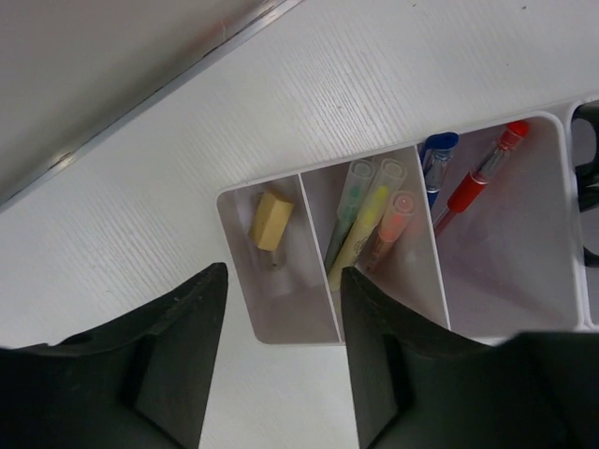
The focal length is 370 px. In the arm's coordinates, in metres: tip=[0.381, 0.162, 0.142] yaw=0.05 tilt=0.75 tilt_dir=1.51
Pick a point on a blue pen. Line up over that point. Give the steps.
Blue pen: pixel (436, 157)
Going straight down, the gripper lands at: (273, 236)
Error right in the image: about 0.066 m
Error up in the image: about 0.047 m
Image right, in the arm's axes = (cos(yaw), sin(yaw)) = (cos(0.05), sin(0.05)) = (0.999, 0.050)
Image up, in the arm's axes = (-sin(yaw), cos(yaw)) = (-0.050, 0.999)
Move = error right * image right + error up * image up = 0.066 * (0.999, 0.050) + 0.047 * (-0.050, 0.999) = (0.064, 0.050) m
Target = tip + move = (0.381, 0.162) + (0.064, 0.050) = (0.445, 0.212) m
Length of the move = sqrt(0.064^2 + 0.050^2) = 0.081 m
Already lined up (within 0.02 m)? 0.081 >= 0.02, so no
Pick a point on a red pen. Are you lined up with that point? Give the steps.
Red pen: pixel (475, 182)
Going straight down, the gripper lands at: (273, 236)
Error right in the image: about 0.094 m
Error up in the image: about 0.036 m
Image right, in the arm's axes = (cos(yaw), sin(yaw)) = (cos(0.05), sin(0.05)) = (0.999, 0.050)
Image up, in the arm's axes = (-sin(yaw), cos(yaw)) = (-0.050, 0.999)
Move = error right * image right + error up * image up = 0.094 * (0.999, 0.050) + 0.036 * (-0.050, 0.999) = (0.092, 0.041) m
Target = tip + move = (0.381, 0.162) + (0.092, 0.041) = (0.473, 0.203) m
Length of the move = sqrt(0.092^2 + 0.041^2) = 0.101 m
Lined up (within 0.02 m)? 0.101 >= 0.02, so no
